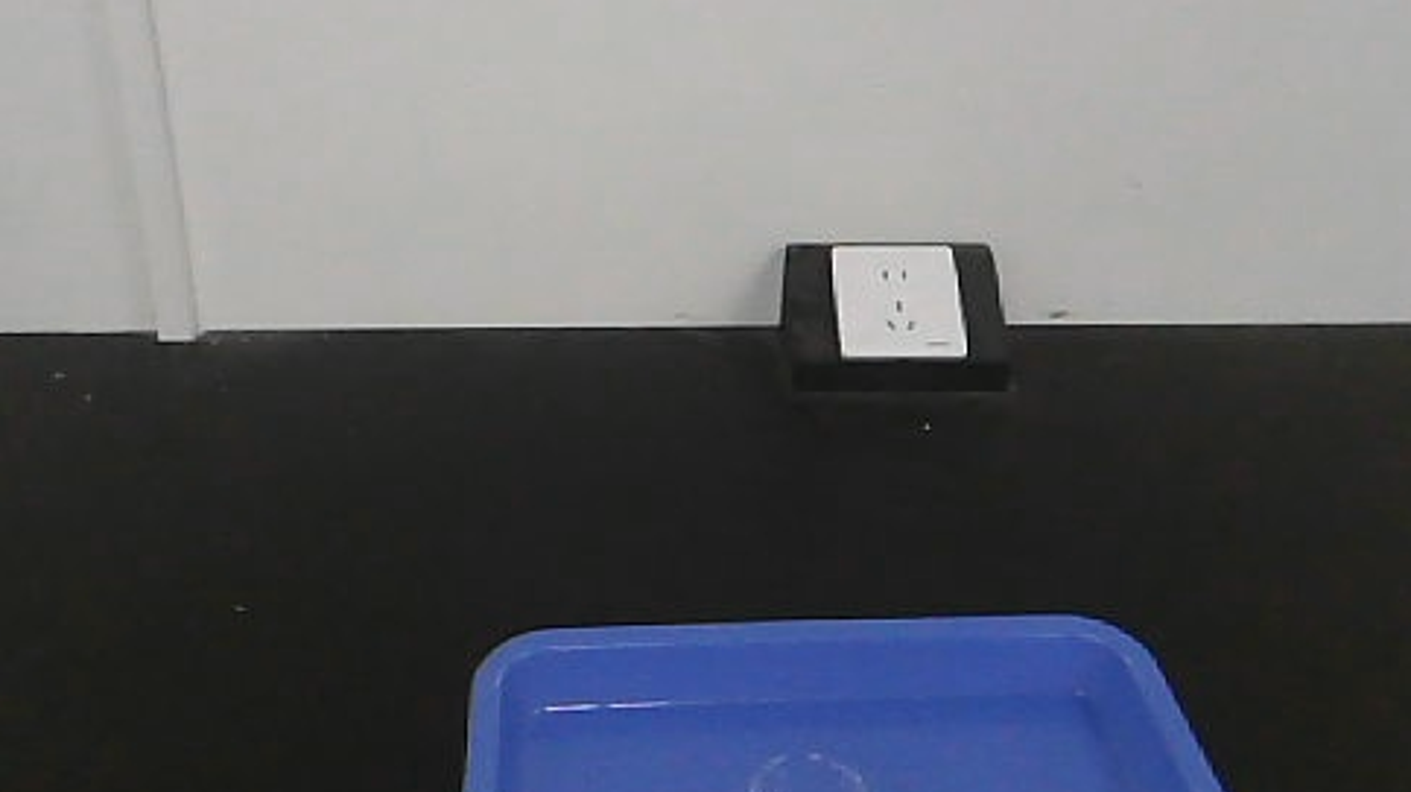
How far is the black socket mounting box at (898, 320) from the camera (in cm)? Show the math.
Physical size ≈ 11.0 cm
Edges: (898, 244), (898, 396)
Apparent size = 396 - 244 = 152 px
Focal length ≈ 1440 px
Depth = focal length * physical size / apparent size = 1440 * 11.0 / 152 = 104.2 cm
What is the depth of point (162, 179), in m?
0.987
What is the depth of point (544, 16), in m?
0.955
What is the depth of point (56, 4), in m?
0.951
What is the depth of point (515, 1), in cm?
94.9
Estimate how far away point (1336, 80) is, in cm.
98.7
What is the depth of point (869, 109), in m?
0.984
